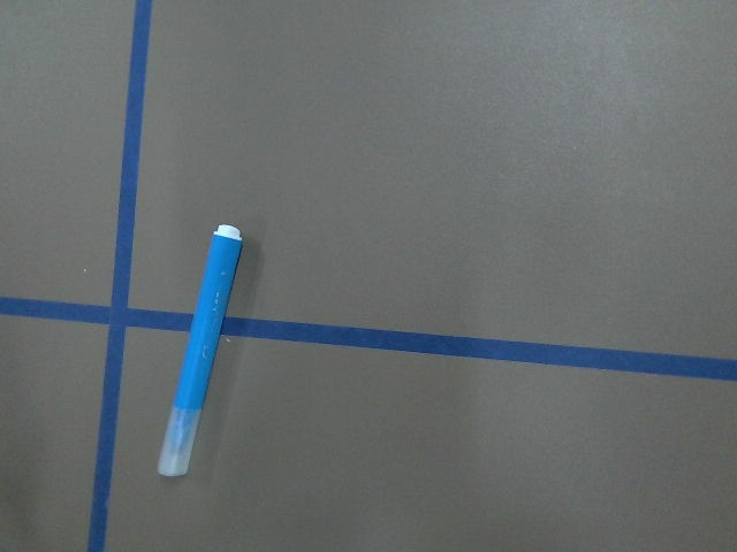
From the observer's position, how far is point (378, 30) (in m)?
0.284

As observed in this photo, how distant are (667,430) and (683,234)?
0.096 m

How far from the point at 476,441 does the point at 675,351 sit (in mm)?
106

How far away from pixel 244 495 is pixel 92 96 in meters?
0.240

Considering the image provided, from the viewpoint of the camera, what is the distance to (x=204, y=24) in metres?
0.298

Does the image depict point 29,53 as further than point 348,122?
Yes

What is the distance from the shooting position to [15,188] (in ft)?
1.010

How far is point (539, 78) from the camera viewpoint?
272 mm

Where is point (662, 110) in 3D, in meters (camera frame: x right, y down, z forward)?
(0.146, -0.081, 0.263)

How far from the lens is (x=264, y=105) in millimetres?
291

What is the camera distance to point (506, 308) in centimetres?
26.9

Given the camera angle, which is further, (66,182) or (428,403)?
(66,182)

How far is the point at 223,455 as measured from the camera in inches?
11.19

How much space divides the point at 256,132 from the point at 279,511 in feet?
0.666

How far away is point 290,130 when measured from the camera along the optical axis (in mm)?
288

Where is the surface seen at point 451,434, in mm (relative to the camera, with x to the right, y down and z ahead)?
(42, 81, 269)

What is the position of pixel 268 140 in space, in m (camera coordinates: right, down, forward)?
(-0.054, -0.073, 0.289)

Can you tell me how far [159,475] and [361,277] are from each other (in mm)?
154

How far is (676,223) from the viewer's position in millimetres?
260

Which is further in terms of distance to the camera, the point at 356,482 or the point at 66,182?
the point at 66,182

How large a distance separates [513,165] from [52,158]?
25.9 cm
